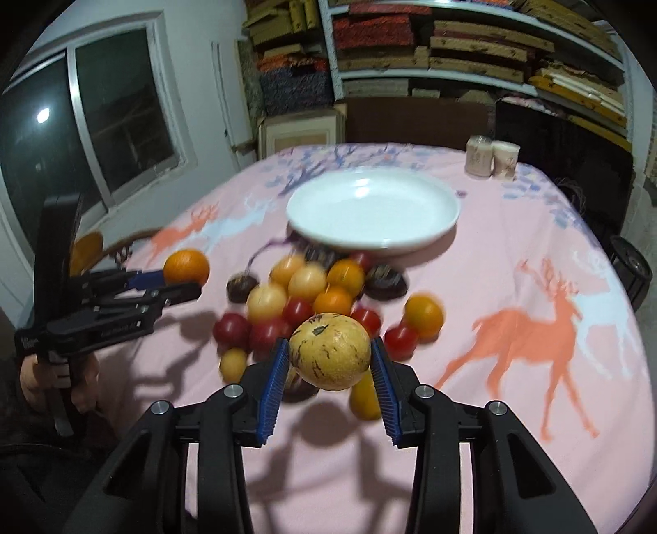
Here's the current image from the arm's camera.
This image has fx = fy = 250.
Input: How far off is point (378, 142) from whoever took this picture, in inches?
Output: The camera is 51.6 in from point (378, 142).
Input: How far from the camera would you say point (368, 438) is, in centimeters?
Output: Roughly 15.4 cm from the viewpoint.
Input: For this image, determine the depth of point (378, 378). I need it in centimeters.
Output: Approximately 9.4 cm.
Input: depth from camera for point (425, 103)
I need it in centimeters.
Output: Around 106.4 cm.
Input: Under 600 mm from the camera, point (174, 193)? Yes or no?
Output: no
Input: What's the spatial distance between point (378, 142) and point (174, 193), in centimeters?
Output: Approximately 123.3 cm.
